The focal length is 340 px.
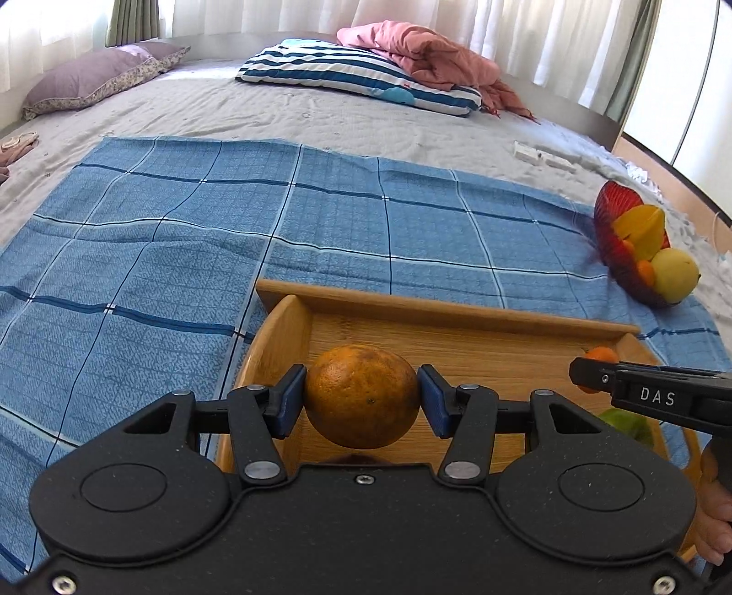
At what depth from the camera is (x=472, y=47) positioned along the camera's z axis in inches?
44.81

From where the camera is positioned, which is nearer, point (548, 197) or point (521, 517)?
point (521, 517)

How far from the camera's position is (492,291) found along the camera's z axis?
12.14 inches

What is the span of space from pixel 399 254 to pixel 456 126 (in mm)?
598

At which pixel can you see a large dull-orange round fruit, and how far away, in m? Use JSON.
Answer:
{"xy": [362, 396], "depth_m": 0.122}

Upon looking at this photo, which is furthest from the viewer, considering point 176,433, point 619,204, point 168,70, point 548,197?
point 168,70

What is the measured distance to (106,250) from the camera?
24.6 centimetres

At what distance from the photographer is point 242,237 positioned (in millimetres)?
280

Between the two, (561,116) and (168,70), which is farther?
(561,116)

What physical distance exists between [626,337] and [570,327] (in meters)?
0.087

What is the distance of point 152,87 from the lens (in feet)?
2.493

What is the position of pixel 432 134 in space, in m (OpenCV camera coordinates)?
(0.141, -0.321, 0.653)

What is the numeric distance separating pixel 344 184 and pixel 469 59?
2.747ft

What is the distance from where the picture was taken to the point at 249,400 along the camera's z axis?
0.305ft

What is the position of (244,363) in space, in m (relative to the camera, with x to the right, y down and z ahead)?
(-0.064, 0.040, 0.171)

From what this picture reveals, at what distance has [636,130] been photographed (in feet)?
3.487

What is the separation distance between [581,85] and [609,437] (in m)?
1.823

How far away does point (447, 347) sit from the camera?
0.241 meters
